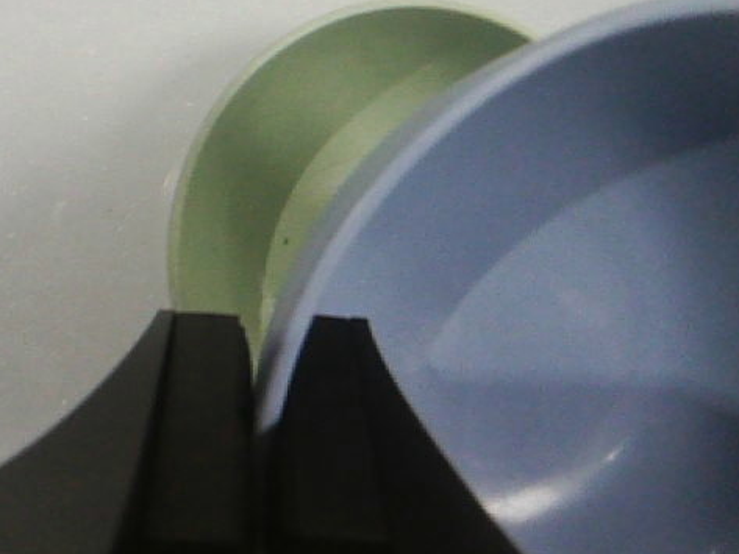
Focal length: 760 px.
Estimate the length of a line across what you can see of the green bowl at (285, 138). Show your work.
Actual size ≈ 10.2 cm
Opposite edges: (173, 299), (431, 4)
Size in the image = sqrt((431 - 173)^2 + (299 - 4)^2) = 392 px
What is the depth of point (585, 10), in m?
0.28
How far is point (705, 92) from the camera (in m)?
0.13
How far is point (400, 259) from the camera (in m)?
0.14
